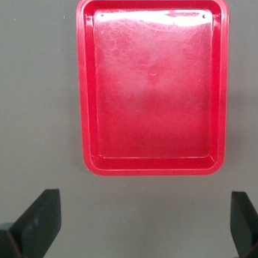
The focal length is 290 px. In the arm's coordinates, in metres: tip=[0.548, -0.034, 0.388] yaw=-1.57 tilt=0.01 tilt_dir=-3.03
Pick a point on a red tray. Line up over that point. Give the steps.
Red tray: pixel (85, 84)
Where the gripper would land: (159, 96)
Offset right in the picture ≈ -0.131 m
Offset up in the picture ≈ 0.028 m
Picture right, in the arm's axes = (cos(yaw), sin(yaw)) = (cos(-1.57), sin(-1.57)) = (0.001, -1.000)
Picture up, in the arm's axes = (-sin(yaw), cos(yaw)) = (1.000, 0.001)
Move = offset right × picture right + offset up × picture up = -0.131 × (0.001, -1.000) + 0.028 × (1.000, 0.001) = (0.028, 0.131) m
Goal = tip + move = (0.548, -0.034) + (0.028, 0.131) = (0.576, 0.097) m
Length of the move = √(0.028² + 0.131²) = 0.134 m
Lined up before moving (within 0.02 m)? 0.134 ≥ 0.02, so no
